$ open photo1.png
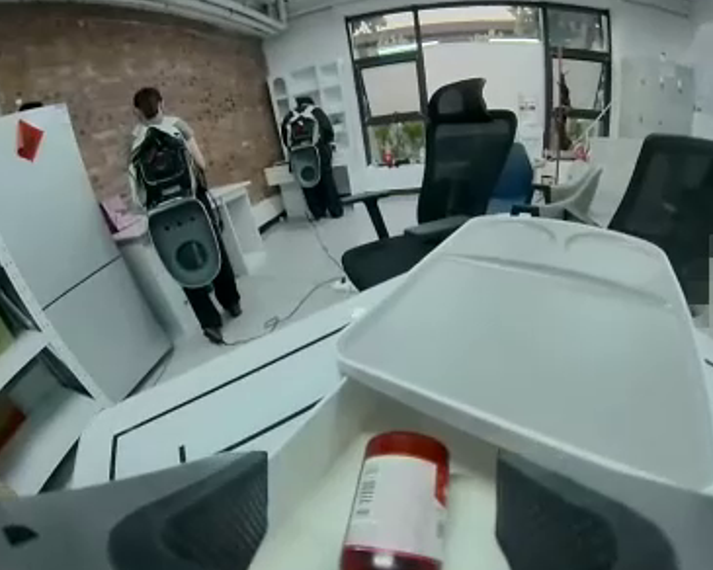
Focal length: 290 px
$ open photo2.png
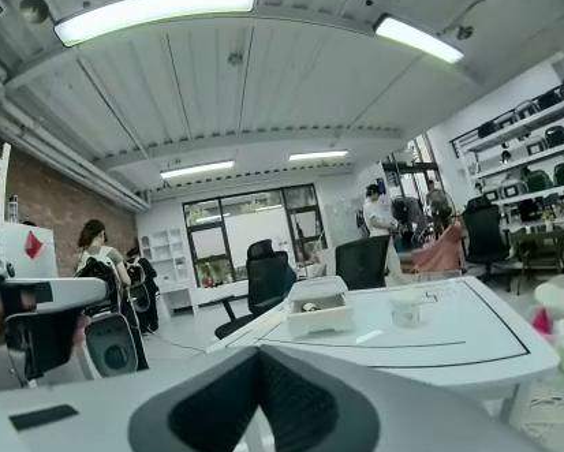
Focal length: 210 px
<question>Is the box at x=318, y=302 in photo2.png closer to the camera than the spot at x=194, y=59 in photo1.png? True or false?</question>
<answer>true</answer>
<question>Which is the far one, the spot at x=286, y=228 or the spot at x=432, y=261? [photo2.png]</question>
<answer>the spot at x=286, y=228</answer>
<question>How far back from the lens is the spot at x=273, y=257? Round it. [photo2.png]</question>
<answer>roughly 177 cm</answer>
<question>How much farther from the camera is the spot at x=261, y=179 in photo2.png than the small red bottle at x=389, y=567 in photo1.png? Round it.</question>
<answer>440 cm</answer>
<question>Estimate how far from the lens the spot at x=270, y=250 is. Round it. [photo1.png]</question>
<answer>roughly 299 cm</answer>
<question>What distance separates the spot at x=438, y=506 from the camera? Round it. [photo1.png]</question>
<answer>roughly 10 cm</answer>
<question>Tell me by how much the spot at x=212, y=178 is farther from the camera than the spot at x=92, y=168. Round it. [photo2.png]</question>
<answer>roughly 221 cm</answer>
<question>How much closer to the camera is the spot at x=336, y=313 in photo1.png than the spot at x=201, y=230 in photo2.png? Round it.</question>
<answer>371 cm</answer>
